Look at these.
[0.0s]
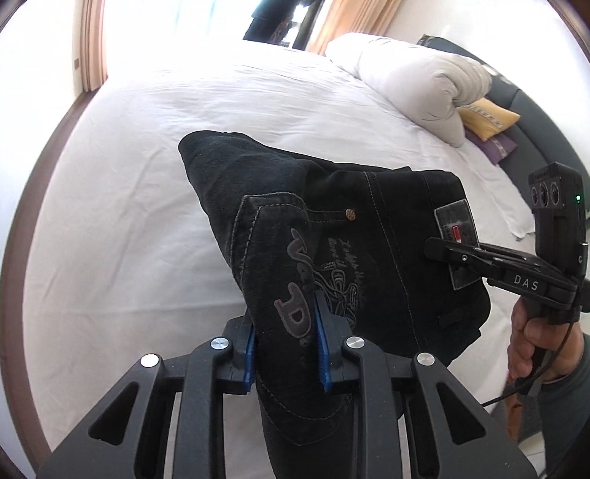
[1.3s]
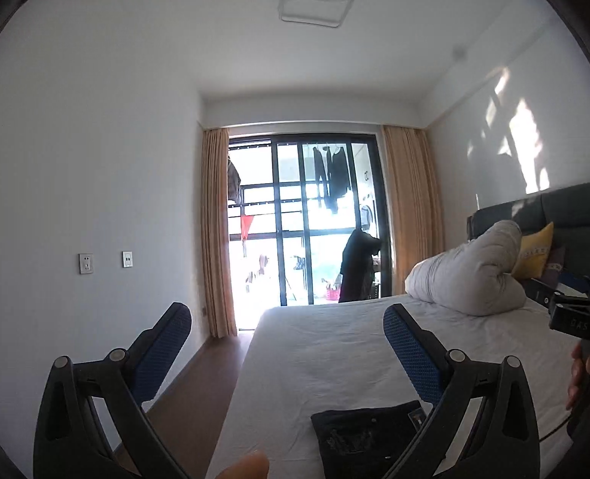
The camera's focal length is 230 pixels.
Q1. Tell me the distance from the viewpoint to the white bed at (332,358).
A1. It's 69.3 centimeters away.

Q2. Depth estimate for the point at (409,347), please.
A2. It's 8.1 centimeters away.

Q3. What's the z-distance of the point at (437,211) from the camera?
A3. I'd say 261.0 centimeters.

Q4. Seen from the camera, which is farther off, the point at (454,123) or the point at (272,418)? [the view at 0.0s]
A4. The point at (454,123) is further away.

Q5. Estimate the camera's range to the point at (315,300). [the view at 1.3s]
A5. The point at (315,300) sits about 304.6 centimeters away.

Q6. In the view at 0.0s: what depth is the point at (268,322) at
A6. That's 9.6 centimeters.

